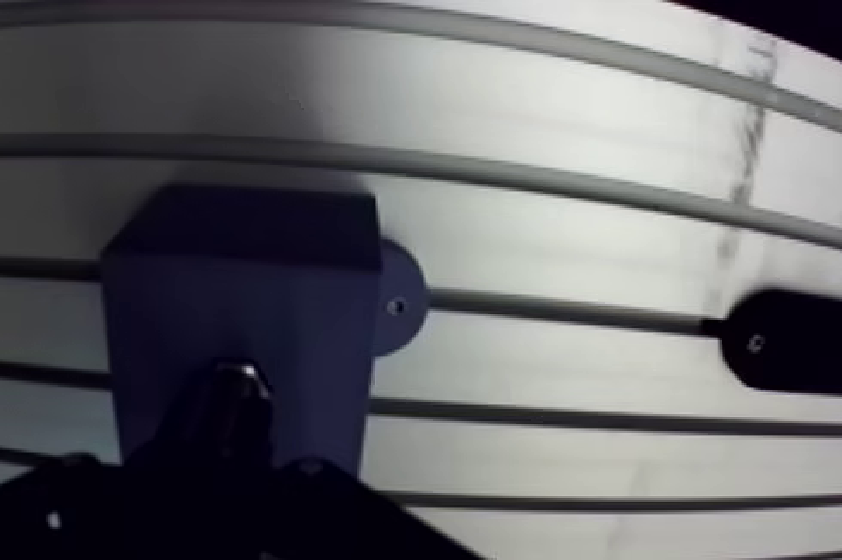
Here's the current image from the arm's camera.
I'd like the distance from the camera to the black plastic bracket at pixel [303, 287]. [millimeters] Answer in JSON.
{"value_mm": 167}
